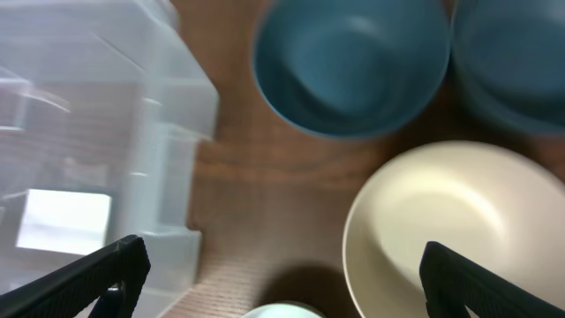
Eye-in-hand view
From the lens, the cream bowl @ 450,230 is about 26.1 cm away.
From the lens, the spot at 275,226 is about 29.7 cm away.
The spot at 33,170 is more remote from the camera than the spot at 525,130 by 15.1 cm.
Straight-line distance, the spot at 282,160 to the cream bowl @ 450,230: 17.3 cm.
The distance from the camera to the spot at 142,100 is 34.1 cm.
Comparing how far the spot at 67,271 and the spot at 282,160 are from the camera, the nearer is the spot at 67,271.
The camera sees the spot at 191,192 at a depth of 32.2 cm.
